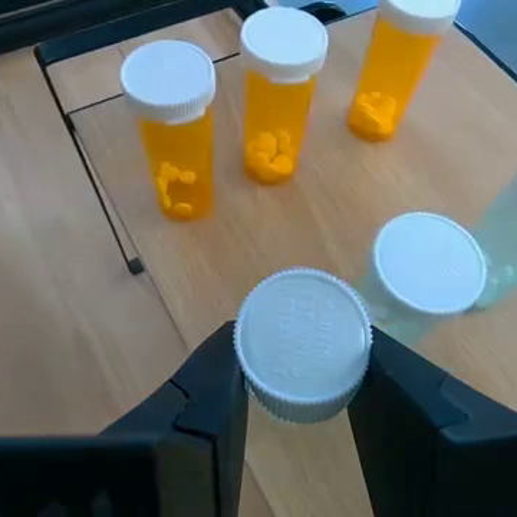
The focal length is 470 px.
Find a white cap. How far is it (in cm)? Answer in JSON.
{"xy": [303, 328], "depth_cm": 8.5}
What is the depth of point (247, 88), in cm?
15.3
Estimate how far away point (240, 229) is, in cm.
17.8
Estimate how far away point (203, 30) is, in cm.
42.8
